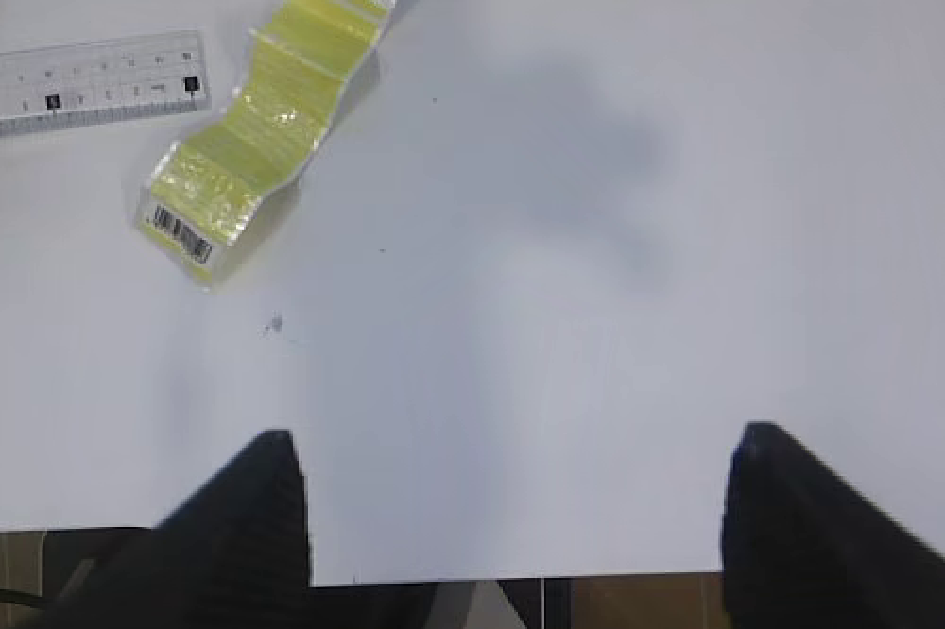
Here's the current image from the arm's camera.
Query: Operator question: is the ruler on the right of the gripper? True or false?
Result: False
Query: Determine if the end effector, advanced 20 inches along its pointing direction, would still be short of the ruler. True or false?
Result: False
